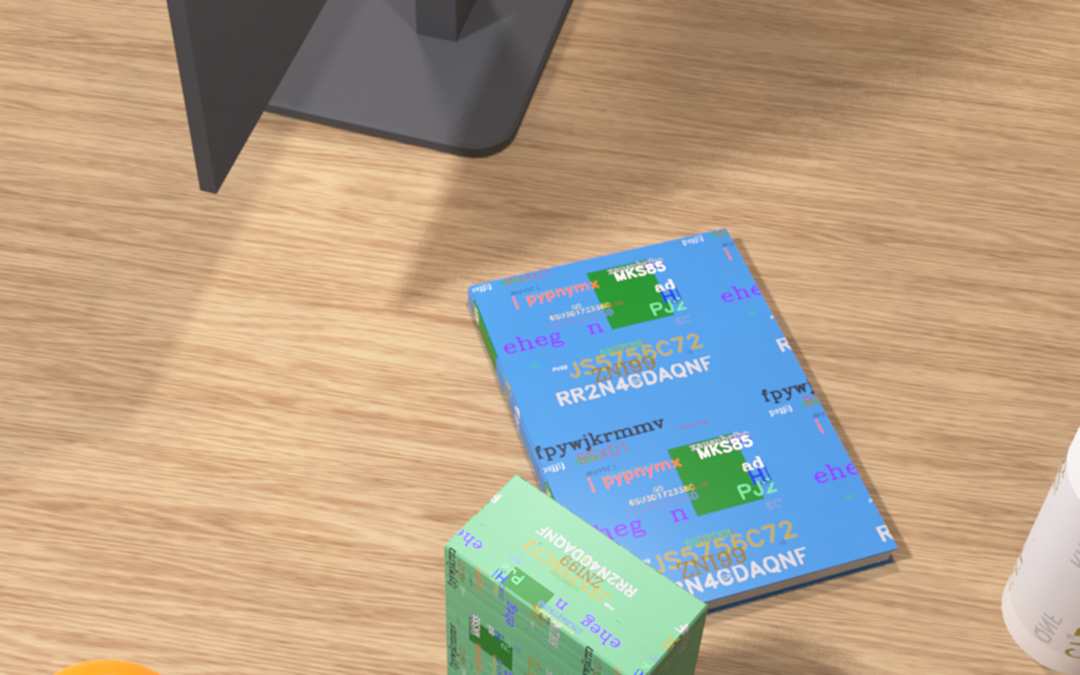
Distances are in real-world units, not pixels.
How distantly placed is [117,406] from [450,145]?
24.3 cm

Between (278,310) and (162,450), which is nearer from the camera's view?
(162,450)

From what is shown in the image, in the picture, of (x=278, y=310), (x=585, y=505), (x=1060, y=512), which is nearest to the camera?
(x=1060, y=512)

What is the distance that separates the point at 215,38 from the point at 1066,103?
0.539m

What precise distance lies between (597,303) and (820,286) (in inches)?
4.91

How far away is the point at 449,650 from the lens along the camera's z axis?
2.147 feet

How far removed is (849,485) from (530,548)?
0.876 ft

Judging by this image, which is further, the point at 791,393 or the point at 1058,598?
the point at 791,393

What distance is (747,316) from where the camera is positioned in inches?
34.74

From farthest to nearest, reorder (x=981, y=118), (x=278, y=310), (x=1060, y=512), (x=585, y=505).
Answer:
(x=981, y=118) > (x=278, y=310) > (x=585, y=505) > (x=1060, y=512)

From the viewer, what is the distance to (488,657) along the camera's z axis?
2.077 ft

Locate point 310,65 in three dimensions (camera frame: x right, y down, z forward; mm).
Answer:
(-135, -160, 999)

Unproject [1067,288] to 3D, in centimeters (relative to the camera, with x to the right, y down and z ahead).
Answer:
(28.5, -2.6, 91.9)

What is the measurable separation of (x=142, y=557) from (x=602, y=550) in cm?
28.8

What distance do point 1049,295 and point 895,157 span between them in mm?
124

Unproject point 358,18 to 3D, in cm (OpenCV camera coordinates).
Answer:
(-11.0, -19.2, 102.6)

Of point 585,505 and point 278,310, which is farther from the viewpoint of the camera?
point 278,310

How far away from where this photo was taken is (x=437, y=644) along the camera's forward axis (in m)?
0.771

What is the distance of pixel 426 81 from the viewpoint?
99.3 cm

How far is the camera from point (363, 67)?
99.9 centimetres

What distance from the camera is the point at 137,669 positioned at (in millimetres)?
690

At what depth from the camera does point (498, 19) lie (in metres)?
1.030

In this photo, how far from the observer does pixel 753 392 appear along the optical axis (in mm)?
851
